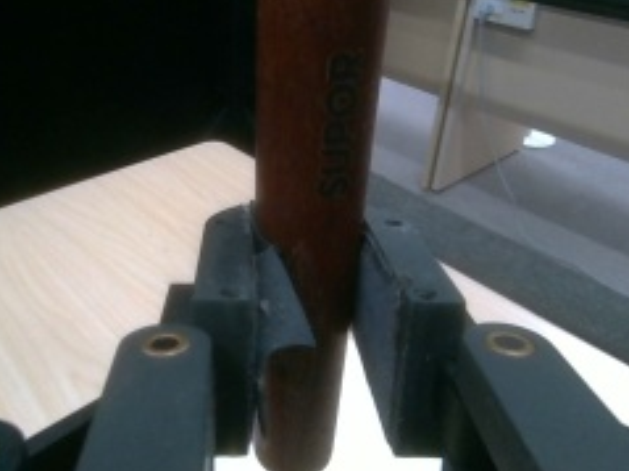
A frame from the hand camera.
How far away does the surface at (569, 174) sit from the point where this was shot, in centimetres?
About 222.2 centimetres
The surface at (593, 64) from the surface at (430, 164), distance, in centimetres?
About 57.6 centimetres
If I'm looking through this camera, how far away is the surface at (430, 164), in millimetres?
About 1971 millimetres
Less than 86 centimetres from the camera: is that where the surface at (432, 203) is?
No
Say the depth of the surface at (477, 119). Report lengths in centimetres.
About 196.1 centimetres
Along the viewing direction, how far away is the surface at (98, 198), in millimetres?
About 647 millimetres
